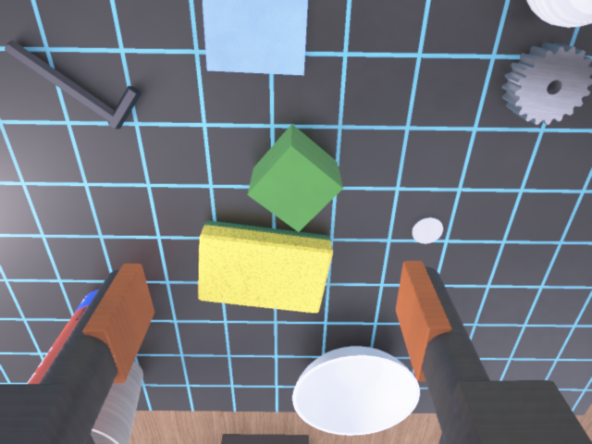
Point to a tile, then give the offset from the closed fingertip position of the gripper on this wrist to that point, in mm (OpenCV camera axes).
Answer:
(255,35), offset (-17, -143, 103)

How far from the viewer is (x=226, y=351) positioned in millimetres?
406

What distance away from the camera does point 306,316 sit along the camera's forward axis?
1.251 feet

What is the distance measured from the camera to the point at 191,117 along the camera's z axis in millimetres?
282

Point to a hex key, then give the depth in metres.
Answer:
(77,91), 0.264 metres

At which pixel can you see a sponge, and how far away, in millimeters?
(263, 266), 320 millimeters

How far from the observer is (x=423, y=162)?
11.76 inches

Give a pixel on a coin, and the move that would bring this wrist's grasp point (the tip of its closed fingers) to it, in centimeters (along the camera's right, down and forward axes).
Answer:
(427, 230), offset (11.8, -1.8, 17.9)

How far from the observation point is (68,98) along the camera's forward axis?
0.275 meters

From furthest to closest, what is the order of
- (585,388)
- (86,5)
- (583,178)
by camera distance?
1. (585,388)
2. (583,178)
3. (86,5)

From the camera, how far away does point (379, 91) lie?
272 mm

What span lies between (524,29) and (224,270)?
0.269m

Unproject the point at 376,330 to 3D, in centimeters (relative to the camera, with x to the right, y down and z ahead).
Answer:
(8.0, 10.7, 39.1)

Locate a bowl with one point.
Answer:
(355, 391)

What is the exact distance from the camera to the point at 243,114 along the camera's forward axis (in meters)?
0.280

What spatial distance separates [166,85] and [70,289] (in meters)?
0.216

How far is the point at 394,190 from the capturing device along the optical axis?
0.311m

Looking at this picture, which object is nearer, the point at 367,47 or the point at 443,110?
the point at 367,47

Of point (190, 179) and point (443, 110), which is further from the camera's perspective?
point (190, 179)

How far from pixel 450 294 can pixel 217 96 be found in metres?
0.267

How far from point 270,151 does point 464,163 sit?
14.7 centimetres

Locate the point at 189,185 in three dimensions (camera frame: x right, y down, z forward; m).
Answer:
(-0.083, -0.029, 0.309)

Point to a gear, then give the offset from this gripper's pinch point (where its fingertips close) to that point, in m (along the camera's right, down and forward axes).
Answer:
(543, 71), offset (0.163, -0.119, 0.098)
